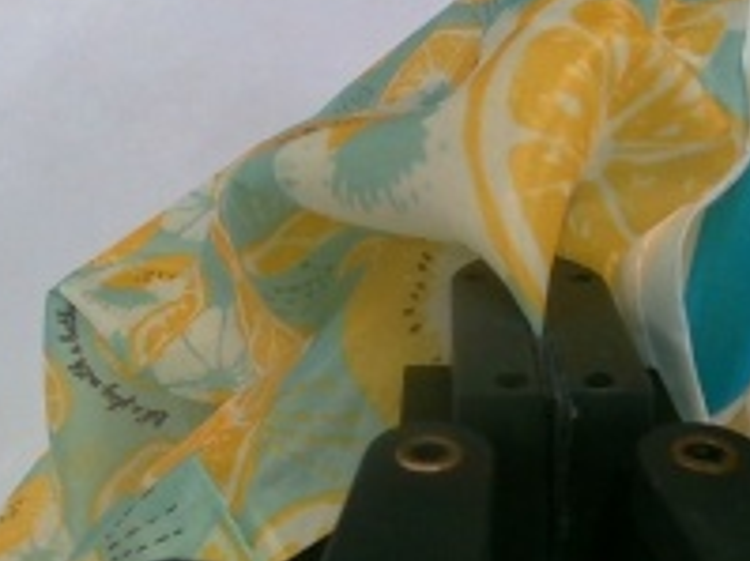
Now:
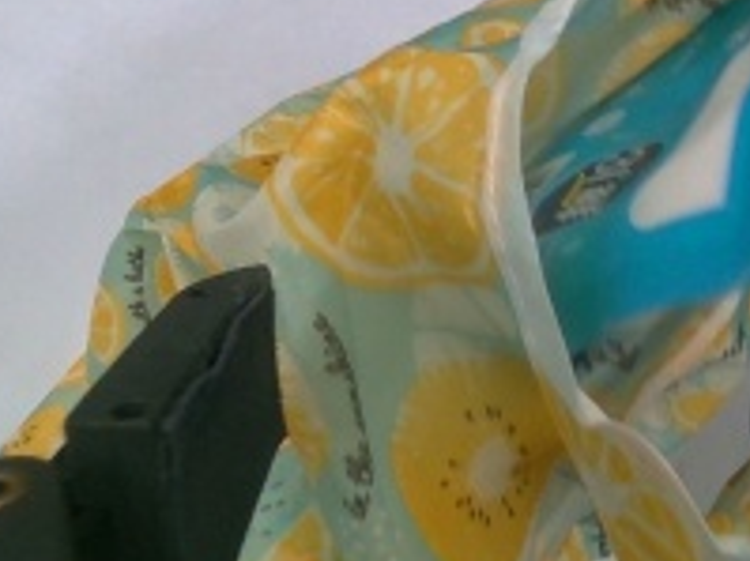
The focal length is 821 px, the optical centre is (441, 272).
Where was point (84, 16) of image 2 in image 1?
[55, 58]
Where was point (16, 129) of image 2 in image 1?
out of view
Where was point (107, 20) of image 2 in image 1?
[78, 61]
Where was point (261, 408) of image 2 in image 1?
on the gripper
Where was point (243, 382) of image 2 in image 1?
on the gripper
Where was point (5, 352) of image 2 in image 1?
out of view
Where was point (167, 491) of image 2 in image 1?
on the gripper
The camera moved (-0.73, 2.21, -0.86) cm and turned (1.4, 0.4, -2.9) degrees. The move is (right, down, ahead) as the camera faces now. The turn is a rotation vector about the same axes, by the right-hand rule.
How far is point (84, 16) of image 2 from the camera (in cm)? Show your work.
Same point in image 1: (55, 58)
Lens distortion: small
Without the rotation = (55, 58) rotated by (-1.4, -0.4, 2.9) degrees = (61, 59)
Shift in y = 59 - 16 = 43 px
Pixels from centre = 59 - 272 = -213 px
Depth = (focal length * move down - pixels from centre * move ahead) / shift = (821 * 2.21 - (-213) * (-0.86)) / 43 = (1814.41 - 183.18) / 43 = 1631.23 / 43 = 37.9 cm
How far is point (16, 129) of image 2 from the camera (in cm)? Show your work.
Same point in image 1: out of view, so can't triangulate
Depth by eye ~ 34.7 cm
